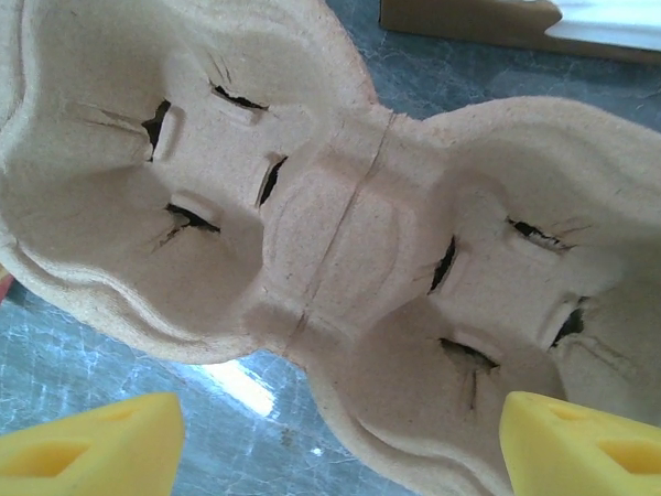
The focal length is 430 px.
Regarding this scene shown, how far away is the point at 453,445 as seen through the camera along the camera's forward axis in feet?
0.372

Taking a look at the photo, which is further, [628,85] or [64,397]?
[64,397]

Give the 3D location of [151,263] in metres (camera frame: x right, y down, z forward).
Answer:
(-0.054, 0.005, 0.130)

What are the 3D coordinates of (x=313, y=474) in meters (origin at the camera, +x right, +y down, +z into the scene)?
(-0.010, 0.127, 0.239)

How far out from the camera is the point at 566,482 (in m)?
0.067

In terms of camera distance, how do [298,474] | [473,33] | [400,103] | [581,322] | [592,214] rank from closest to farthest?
[592,214] < [581,322] < [473,33] < [400,103] < [298,474]

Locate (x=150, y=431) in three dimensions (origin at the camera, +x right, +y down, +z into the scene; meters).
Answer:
(-0.033, 0.034, 0.080)

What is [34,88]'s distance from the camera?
0.383ft

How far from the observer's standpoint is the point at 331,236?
0.104 meters

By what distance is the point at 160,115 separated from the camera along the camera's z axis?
14.9cm

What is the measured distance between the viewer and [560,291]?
0.134m

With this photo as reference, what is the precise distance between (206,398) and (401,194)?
0.614 feet

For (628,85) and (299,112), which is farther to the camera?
(628,85)

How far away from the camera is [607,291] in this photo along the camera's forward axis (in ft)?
0.424

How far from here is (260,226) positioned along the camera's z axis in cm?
15.0

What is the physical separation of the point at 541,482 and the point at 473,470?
39mm

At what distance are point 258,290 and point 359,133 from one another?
52 millimetres

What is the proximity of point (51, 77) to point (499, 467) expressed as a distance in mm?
161

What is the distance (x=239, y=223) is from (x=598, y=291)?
11.9 centimetres

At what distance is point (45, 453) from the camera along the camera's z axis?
0.072 meters

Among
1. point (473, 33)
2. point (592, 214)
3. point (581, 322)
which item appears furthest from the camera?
point (473, 33)

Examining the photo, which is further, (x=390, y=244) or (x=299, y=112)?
(x=299, y=112)
